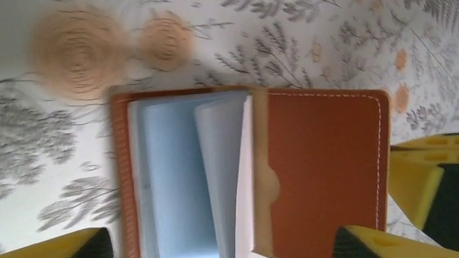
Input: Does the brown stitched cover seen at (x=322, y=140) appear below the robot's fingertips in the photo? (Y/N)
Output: N
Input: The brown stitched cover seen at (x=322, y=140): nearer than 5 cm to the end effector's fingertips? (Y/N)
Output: N
